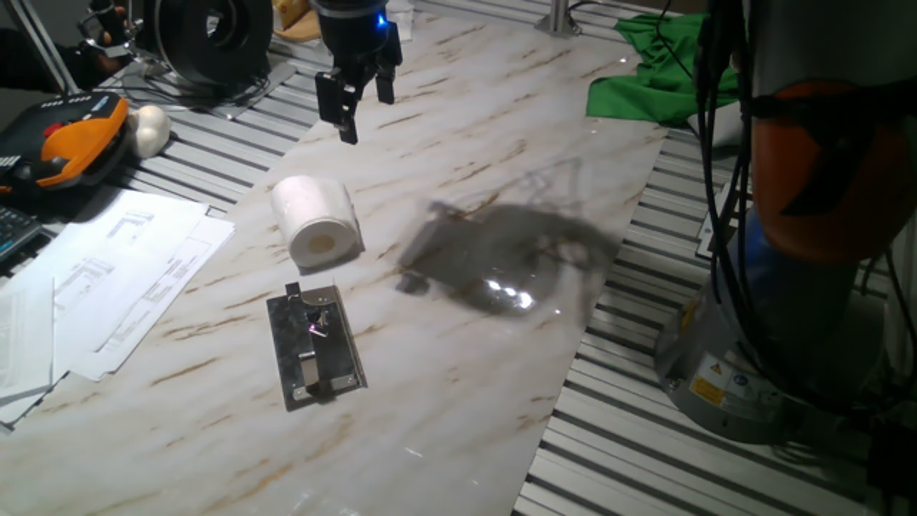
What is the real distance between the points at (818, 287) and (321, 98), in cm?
56.6
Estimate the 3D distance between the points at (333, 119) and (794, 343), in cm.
55.6
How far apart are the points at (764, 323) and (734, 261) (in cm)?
7.0
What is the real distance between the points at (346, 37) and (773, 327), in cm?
54.3
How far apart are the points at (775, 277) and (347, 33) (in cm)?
51.8
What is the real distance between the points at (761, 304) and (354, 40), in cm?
51.3
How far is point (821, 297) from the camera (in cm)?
65.8
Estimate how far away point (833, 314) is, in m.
0.663
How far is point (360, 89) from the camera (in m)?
0.772
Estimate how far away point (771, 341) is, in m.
0.680
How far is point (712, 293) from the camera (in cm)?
70.8
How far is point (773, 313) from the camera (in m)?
0.666
